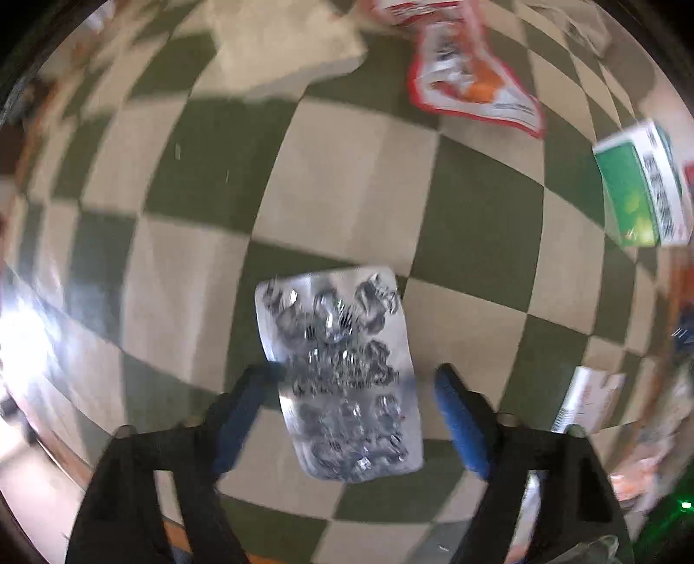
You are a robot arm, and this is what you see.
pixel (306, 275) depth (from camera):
10 cm.
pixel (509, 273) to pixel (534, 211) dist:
4 cm.
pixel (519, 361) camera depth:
11 cm.
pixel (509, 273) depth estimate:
11 cm.
